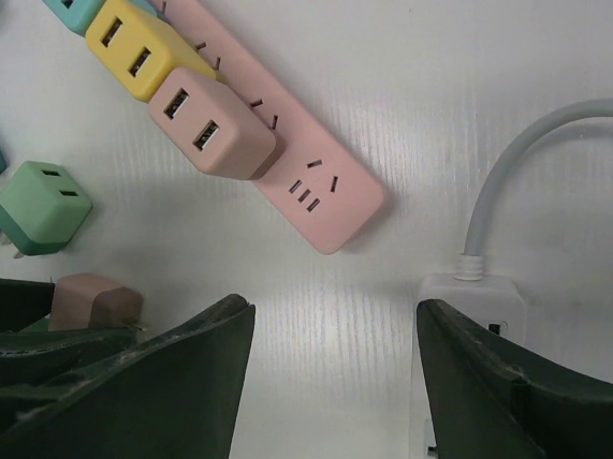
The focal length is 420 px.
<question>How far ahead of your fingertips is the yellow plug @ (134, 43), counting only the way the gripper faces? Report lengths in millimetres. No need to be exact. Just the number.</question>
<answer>90</answer>
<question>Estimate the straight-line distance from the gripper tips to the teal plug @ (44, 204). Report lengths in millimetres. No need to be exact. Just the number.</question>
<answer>203</answer>
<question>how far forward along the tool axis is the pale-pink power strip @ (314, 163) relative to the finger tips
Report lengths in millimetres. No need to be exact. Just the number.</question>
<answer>80</answer>
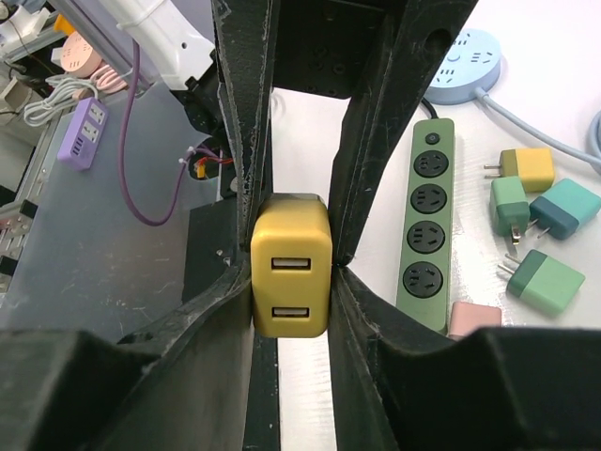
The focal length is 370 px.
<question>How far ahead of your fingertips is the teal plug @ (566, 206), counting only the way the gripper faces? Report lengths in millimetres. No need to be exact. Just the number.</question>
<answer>146</answer>
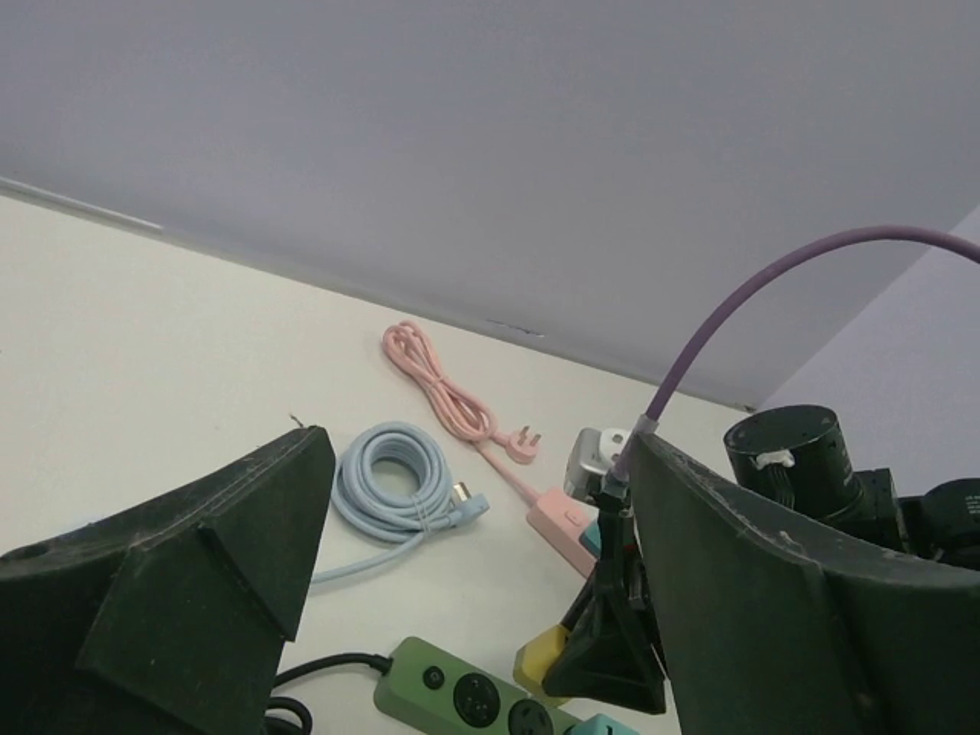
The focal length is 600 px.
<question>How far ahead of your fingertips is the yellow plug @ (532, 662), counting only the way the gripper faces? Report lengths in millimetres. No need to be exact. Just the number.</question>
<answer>18</answer>
